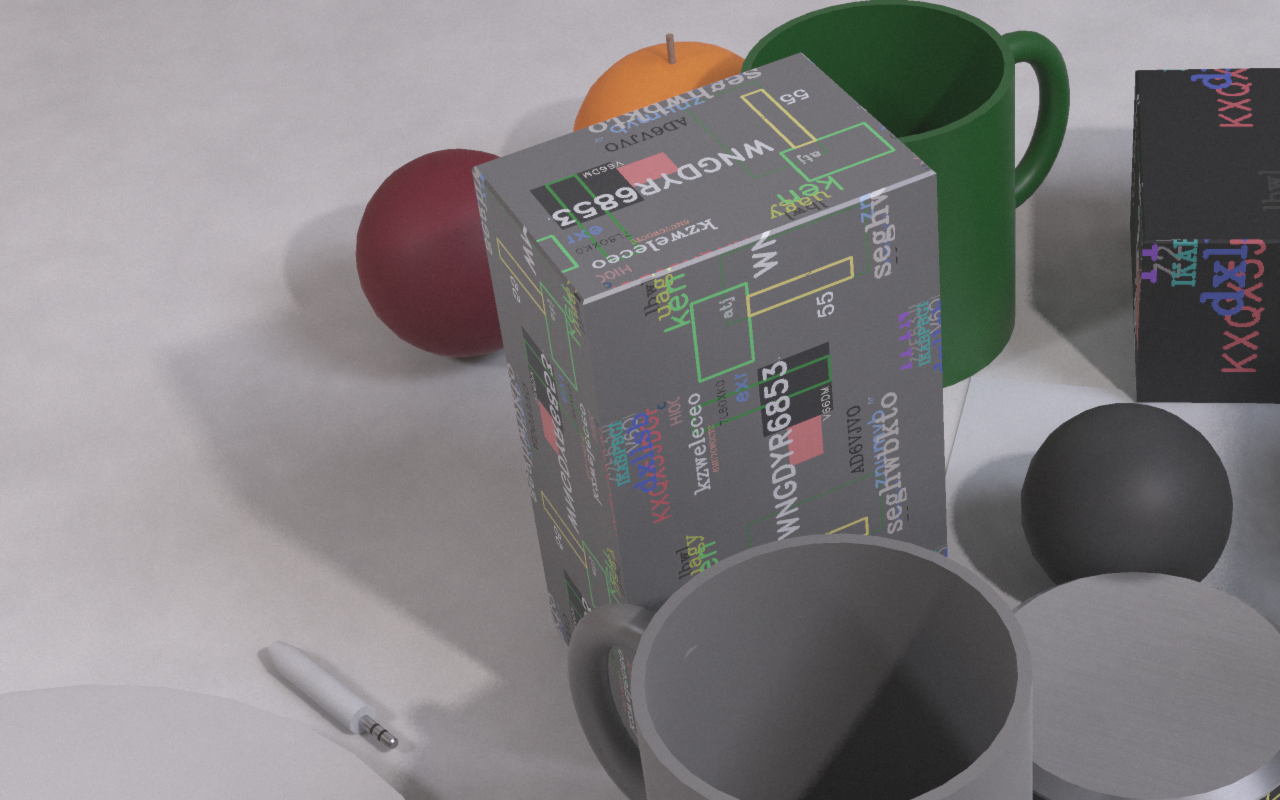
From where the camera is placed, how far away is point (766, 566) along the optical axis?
1.748 ft

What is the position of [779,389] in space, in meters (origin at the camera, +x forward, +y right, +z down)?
(0.561, 0.033, -0.003)

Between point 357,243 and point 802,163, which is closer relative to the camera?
point 802,163

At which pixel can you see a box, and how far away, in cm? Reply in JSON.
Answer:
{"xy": [718, 336], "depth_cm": 54.3}

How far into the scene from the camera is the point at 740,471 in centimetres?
57.0

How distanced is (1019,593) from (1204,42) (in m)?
0.30

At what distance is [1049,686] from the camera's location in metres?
0.58

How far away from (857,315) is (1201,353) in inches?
7.15

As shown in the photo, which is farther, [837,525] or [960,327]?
[960,327]

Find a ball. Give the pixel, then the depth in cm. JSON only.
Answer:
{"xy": [430, 256], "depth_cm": 72.3}

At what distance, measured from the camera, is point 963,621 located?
0.53 meters

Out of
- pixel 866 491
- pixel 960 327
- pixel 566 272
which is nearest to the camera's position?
pixel 566 272

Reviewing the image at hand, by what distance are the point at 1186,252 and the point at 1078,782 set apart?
0.612ft

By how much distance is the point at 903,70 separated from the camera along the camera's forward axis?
745 mm

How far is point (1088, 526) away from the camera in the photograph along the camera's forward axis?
614mm

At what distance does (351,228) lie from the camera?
2.734 ft

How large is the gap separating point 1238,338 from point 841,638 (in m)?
0.21

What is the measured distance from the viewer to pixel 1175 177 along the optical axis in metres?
0.70

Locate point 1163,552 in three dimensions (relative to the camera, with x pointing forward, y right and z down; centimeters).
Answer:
(61.2, 13.7, 4.0)
